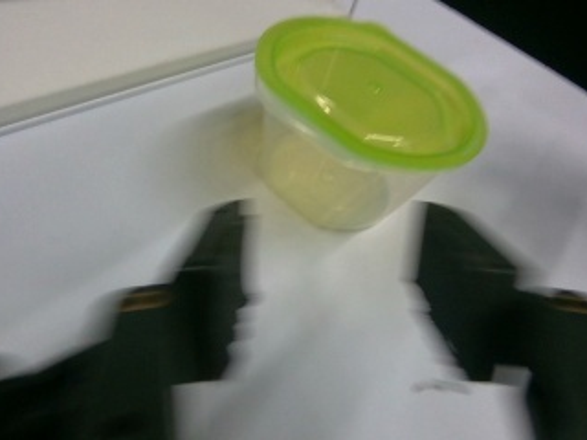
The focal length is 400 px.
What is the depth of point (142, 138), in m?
0.197
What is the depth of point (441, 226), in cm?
8.9
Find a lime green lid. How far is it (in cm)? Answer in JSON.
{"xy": [353, 79], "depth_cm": 18.0}
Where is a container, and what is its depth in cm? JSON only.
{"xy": [375, 123], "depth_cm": 16.1}
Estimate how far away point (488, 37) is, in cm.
44.9
